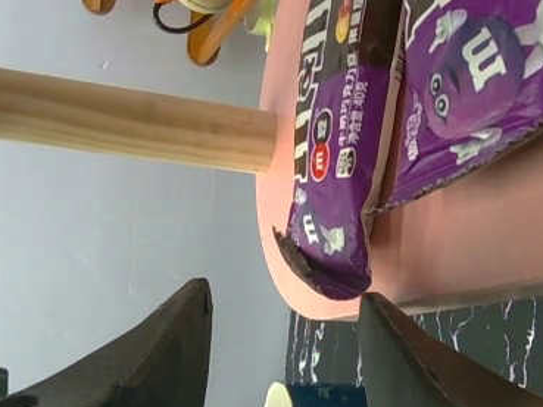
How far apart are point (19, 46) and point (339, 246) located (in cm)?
69.0

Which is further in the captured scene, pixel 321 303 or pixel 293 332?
pixel 293 332

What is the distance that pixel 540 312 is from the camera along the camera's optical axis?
13.83 inches

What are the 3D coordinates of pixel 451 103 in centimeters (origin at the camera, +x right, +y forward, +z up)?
(3.4, 10.8, 1.9)

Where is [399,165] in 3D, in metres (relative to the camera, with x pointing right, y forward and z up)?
(0.028, 0.128, 0.008)

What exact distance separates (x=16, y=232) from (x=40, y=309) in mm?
103

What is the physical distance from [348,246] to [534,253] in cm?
5.5

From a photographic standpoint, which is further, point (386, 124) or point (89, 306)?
point (89, 306)

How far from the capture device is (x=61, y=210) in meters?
0.744

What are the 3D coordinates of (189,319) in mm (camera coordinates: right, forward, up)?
(-18, 123, -25)

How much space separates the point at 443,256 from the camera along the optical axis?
12.9 cm

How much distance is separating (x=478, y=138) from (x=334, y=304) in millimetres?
91

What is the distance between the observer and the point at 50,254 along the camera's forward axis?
2.437ft

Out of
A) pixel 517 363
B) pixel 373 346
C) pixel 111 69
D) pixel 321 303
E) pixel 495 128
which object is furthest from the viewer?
pixel 111 69

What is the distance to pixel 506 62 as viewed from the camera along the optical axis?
0.314 feet

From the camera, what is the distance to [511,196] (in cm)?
10.9

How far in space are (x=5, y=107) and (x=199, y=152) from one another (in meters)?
0.080

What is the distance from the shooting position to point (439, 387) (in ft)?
0.270

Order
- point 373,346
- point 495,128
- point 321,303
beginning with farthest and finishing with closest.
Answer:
point 321,303 → point 373,346 → point 495,128

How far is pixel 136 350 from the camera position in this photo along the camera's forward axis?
10.0cm

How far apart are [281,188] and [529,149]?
145mm

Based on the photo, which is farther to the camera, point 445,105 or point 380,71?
point 380,71

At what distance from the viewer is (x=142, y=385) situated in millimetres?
85
